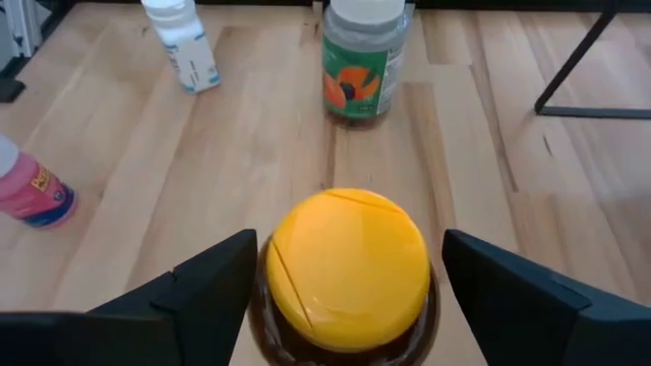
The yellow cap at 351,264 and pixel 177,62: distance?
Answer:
Somewhere around 11.0 in.
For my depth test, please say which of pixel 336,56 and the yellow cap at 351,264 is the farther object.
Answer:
Farther: pixel 336,56
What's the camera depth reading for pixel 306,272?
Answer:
Approximately 3.4 in.
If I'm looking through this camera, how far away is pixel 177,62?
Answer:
Roughly 11.5 in from the viewpoint.
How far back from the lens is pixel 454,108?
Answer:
About 12.2 in.
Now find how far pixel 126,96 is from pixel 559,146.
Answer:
Somewhere around 15.9 in.
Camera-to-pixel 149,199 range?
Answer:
Depth: 10.2 in.
